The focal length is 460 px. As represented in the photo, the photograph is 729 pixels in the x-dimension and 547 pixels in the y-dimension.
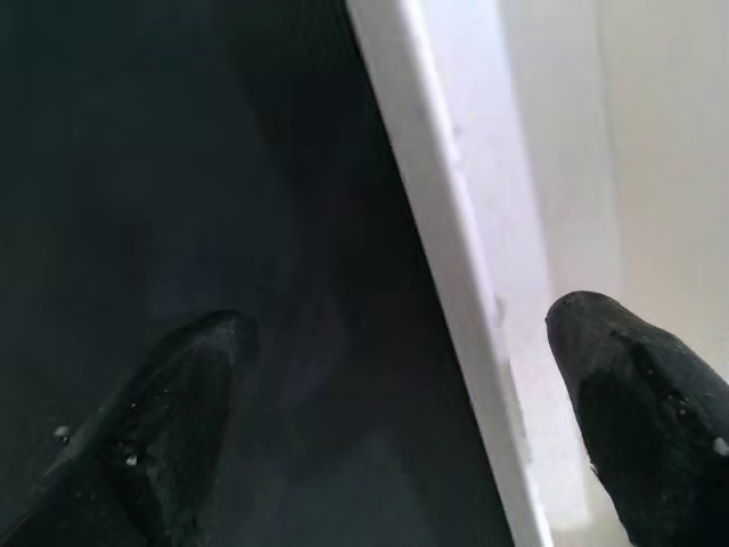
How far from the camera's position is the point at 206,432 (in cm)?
7.6

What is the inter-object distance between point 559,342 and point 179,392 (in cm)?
7.2

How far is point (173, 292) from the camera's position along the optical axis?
124mm

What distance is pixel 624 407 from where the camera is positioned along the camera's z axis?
2.79 inches

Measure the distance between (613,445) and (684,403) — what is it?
0.016m

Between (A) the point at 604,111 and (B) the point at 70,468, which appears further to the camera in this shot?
(A) the point at 604,111

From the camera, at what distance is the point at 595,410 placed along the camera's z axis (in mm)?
78

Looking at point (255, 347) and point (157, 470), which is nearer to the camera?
point (157, 470)

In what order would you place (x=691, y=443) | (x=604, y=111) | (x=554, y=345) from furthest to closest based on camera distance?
(x=604, y=111) > (x=554, y=345) > (x=691, y=443)

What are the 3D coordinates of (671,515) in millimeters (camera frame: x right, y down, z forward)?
(42, 33, 64)

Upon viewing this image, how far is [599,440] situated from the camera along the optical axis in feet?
0.255

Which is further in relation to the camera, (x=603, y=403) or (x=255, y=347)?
(x=255, y=347)

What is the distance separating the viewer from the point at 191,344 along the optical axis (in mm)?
80

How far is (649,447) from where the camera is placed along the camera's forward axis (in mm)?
65

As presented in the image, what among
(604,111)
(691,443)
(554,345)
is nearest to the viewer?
(691,443)

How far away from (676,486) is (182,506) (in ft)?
0.224

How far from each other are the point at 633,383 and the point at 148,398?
0.072m

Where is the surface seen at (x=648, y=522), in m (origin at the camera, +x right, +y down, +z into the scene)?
(0.042, 0.037, 0.068)

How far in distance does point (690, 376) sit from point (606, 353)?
12 mm

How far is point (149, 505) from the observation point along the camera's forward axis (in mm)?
63

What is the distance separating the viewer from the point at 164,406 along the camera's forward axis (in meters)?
0.068

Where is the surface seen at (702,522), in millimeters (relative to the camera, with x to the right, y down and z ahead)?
(44, 33, 61)

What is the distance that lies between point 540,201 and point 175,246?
128 mm
